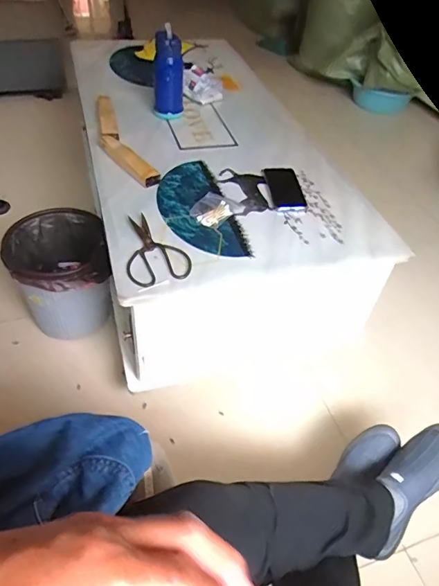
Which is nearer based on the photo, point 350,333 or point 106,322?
point 350,333

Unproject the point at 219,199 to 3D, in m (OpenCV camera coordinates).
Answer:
(0.001, -0.206, 0.961)

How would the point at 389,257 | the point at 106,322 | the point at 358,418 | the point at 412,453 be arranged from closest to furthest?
1. the point at 412,453
2. the point at 389,257
3. the point at 358,418
4. the point at 106,322

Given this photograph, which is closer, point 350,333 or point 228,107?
point 350,333

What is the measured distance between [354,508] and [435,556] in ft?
1.118

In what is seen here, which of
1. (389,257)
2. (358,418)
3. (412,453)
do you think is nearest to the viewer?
(412,453)

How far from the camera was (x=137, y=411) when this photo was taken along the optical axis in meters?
1.056

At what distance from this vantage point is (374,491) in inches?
29.50

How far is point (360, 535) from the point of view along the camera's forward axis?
66.5 centimetres

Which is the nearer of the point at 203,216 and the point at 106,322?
the point at 203,216

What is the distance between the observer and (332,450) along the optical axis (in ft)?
3.242

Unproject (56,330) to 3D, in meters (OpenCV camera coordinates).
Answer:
(-0.424, 0.098, 1.130)

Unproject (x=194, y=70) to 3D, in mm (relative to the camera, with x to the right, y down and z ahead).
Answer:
(-74, -670, 1314)

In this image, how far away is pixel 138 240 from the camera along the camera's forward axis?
847mm

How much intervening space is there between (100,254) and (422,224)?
48.51 inches

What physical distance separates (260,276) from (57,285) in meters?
0.448

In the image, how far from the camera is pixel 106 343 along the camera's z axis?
114.0 centimetres

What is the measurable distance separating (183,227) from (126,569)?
0.742 m

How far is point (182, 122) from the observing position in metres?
1.217

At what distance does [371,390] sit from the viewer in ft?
3.583

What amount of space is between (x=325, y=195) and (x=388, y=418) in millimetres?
561

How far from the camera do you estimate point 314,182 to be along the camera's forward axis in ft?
3.497

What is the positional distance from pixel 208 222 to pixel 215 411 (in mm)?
445
